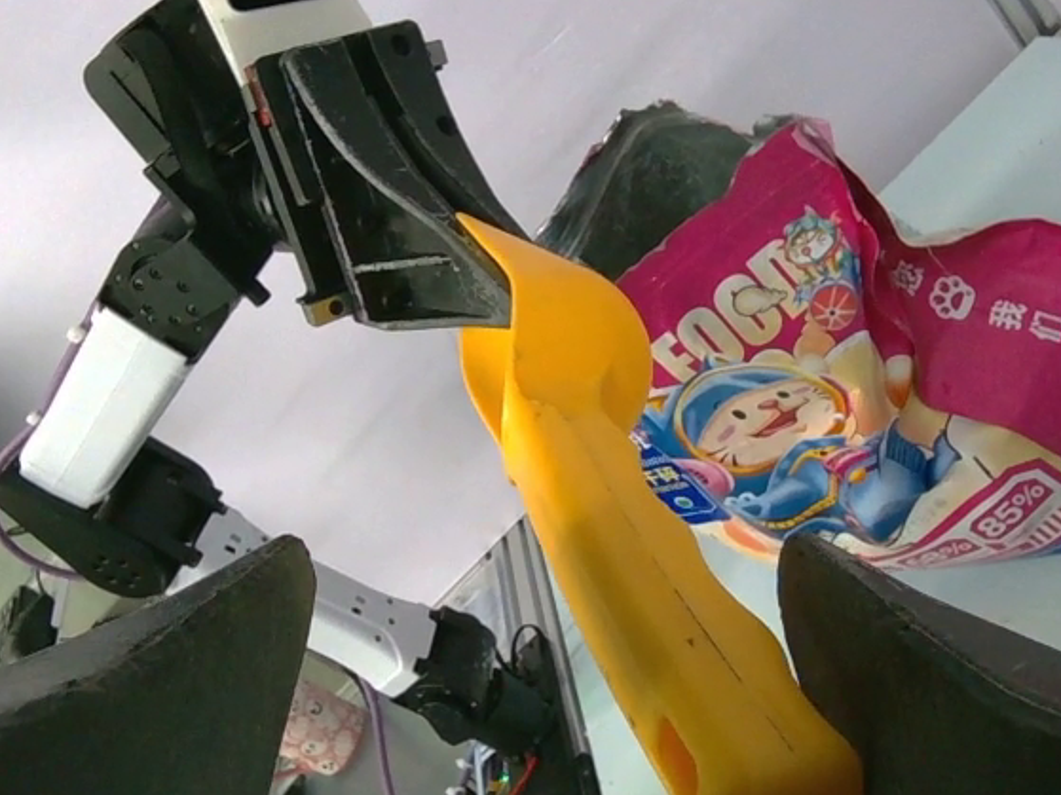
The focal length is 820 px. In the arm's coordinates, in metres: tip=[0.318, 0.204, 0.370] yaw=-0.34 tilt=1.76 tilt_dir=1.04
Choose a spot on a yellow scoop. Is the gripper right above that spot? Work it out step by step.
Yellow scoop: at (760, 769)
Going straight down, the gripper lands at: (565, 562)
Error right in the image ~ 0.022 m
Error up in the image ~ -0.048 m
Image right, in the arm's axes = (cos(yaw), sin(yaw)) = (cos(-0.34), sin(-0.34)) = (0.943, -0.333)
Image up, in the arm's axes = (-sin(yaw), cos(yaw)) = (0.333, 0.943)
Move = error right * image right + error up * image up = 0.022 * (0.943, -0.333) + (-0.048) * (0.333, 0.943) = (0.005, -0.053) m
Target = tip + move = (0.318, 0.204) + (0.005, -0.053) = (0.323, 0.151) m
Distance to move = sqrt(0.005**2 + (-0.053)**2) = 0.053 m
Lined up (within 0.02 m)? 0.053 >= 0.02, so no
